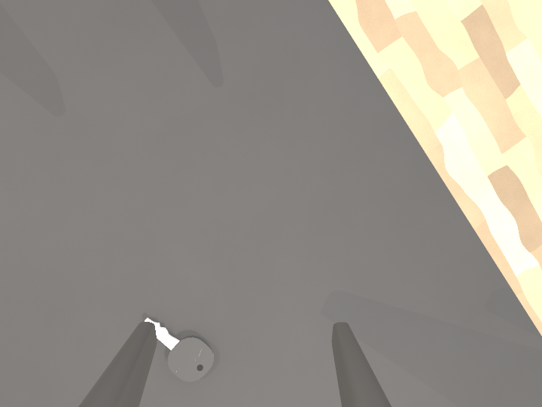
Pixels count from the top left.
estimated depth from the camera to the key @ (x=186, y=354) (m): 0.243
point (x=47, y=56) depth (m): 0.226
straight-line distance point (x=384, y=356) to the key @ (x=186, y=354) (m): 0.126
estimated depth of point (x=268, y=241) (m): 0.249
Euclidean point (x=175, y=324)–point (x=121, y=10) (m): 0.184
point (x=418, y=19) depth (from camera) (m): 0.253
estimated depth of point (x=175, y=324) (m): 0.244
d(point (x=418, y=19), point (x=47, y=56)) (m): 0.220
